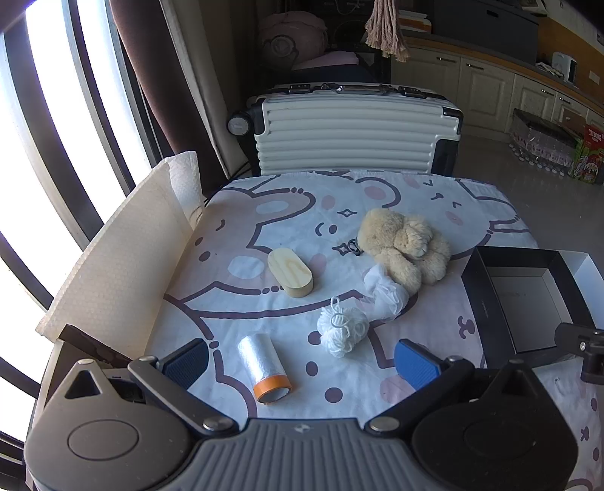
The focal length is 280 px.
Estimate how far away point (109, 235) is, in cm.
36.3
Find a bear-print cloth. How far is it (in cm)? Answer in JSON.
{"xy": [223, 295], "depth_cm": 43.8}
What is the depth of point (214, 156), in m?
0.598
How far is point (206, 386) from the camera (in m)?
0.341
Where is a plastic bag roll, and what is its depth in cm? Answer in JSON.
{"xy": [271, 384], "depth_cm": 29.8}
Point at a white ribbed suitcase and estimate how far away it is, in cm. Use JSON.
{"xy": [307, 127], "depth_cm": 55.6}
